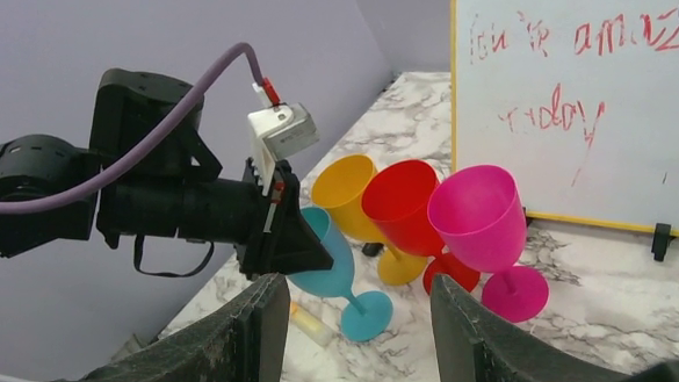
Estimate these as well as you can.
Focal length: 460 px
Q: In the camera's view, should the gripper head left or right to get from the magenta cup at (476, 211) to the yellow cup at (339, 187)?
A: left
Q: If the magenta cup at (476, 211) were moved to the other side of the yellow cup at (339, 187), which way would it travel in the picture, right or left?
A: left
